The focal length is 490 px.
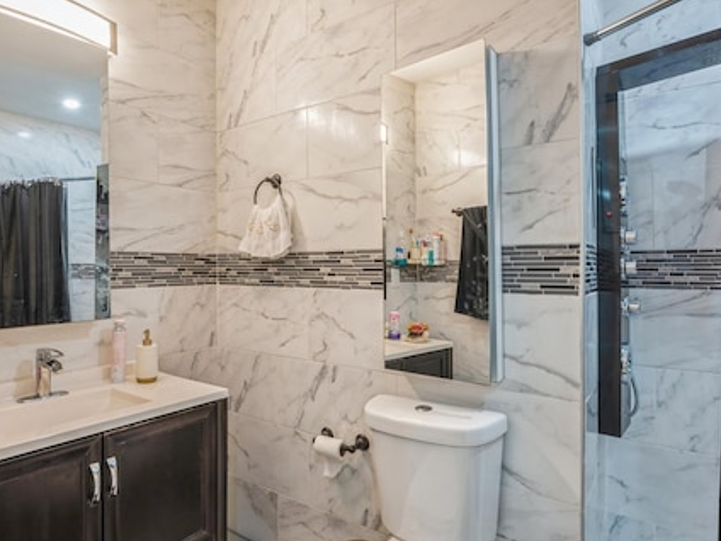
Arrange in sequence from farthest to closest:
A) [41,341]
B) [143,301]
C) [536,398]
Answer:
[143,301] > [41,341] > [536,398]

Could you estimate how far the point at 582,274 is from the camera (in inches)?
54.9

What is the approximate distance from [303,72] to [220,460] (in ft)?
5.00

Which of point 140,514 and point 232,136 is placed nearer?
point 140,514

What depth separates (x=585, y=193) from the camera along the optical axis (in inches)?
56.4

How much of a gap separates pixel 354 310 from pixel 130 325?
0.93m

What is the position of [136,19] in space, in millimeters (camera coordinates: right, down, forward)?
(-911, -1012, 2041)

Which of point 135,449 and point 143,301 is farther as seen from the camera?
point 143,301

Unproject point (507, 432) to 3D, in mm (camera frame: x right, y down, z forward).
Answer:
(445, 496, 1478)

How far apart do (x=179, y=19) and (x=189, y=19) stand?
0.06 meters

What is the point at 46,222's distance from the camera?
171 cm

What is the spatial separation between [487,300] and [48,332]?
5.03ft

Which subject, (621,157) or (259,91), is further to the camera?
(259,91)

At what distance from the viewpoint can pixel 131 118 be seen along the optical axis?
201 centimetres

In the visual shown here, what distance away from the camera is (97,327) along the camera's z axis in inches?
73.9

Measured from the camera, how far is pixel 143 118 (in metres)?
2.05

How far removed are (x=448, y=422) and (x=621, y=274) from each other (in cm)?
84

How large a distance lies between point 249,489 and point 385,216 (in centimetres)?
142

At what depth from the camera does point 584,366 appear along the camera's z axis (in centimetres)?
139

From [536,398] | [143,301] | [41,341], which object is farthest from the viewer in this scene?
[143,301]

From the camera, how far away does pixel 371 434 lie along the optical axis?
5.08 ft

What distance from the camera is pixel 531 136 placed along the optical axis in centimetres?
149

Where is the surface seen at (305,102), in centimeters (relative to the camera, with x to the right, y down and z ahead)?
(-22, -66, 200)
